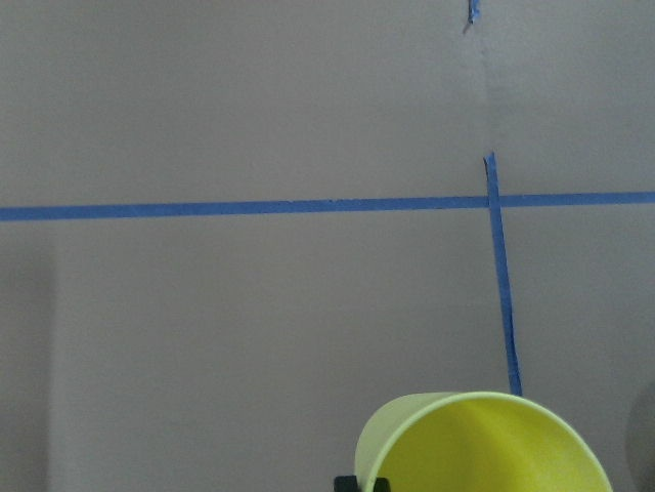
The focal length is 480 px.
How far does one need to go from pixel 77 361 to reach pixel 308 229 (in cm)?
18.8

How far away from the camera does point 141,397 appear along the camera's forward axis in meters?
0.334

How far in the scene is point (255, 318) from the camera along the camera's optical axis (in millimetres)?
352

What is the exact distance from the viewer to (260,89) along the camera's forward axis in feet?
1.234

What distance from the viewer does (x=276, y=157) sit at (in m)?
0.370

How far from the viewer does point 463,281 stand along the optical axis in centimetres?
37.6

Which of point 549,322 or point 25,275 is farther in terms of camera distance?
point 549,322

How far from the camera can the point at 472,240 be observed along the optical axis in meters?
0.382

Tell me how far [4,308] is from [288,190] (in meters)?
0.216

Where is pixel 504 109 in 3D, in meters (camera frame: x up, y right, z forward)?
(0.118, 0.148, 0.401)

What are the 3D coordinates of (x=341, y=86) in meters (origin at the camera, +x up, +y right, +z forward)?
(0.131, 0.011, 0.385)

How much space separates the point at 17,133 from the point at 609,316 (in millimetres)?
479

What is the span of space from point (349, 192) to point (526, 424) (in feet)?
0.722

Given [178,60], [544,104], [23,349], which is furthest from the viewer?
[544,104]

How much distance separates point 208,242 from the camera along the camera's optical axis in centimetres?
35.5

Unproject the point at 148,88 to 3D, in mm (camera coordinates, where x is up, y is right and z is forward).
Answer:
(123, -137, 365)

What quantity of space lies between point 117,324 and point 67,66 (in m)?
0.199

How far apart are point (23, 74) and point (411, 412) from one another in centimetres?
36.6

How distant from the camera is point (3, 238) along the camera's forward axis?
0.336 meters

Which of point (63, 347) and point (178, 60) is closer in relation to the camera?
point (63, 347)

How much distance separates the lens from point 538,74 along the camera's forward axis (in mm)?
409

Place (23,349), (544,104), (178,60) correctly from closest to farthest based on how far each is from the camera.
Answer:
(23,349) < (178,60) < (544,104)
